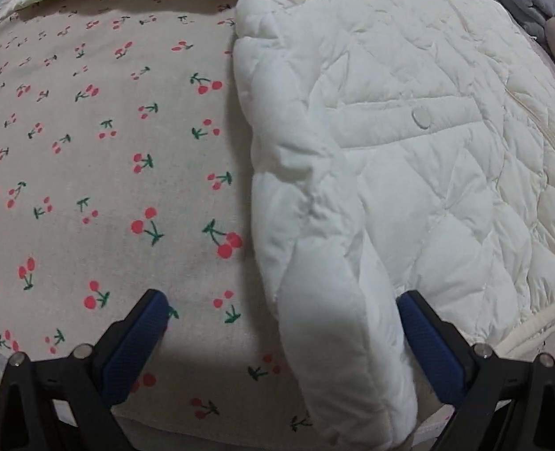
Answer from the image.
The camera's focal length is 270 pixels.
Find the depth of the surface at [326, 224]. Roughly is fine. 8 cm
Which is the more faraway one, the surface at [386, 389] or the surface at [404, 209]? the surface at [404, 209]
which of the surface at [156, 327] and the surface at [221, 138] does the camera see from farther away the surface at [221, 138]
